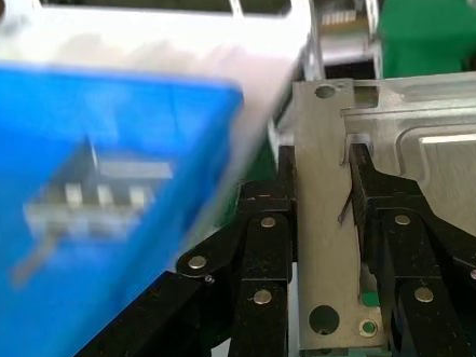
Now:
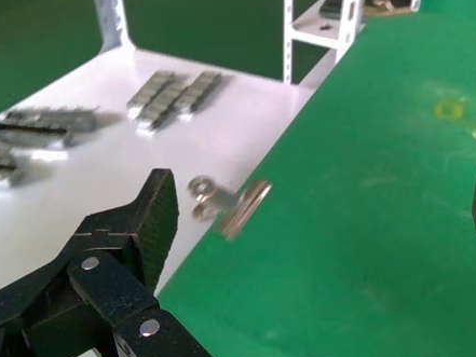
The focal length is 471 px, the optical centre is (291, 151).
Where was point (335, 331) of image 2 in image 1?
out of view
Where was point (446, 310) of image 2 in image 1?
out of view
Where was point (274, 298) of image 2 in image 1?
out of view
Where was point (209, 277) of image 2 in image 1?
out of view
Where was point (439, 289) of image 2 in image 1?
out of view
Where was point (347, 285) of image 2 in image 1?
out of view
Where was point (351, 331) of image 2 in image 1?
out of view
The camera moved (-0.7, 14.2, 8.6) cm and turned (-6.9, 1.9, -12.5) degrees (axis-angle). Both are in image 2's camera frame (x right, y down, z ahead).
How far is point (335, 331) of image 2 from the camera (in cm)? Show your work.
Same point in image 1: out of view, so can't triangulate
Depth by eye ≈ 32.8 cm
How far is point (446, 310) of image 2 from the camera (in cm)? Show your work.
Same point in image 1: out of view, so can't triangulate
Depth by eye ≈ 34.8 cm
